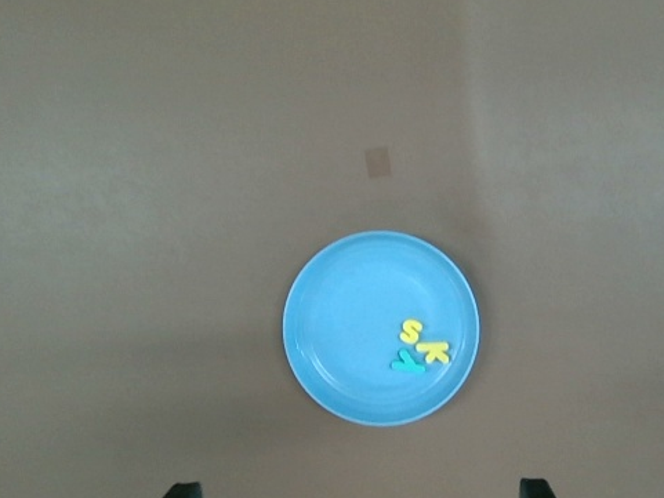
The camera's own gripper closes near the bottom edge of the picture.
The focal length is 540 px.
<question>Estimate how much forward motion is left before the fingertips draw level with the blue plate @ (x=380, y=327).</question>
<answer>15.3in.</answer>
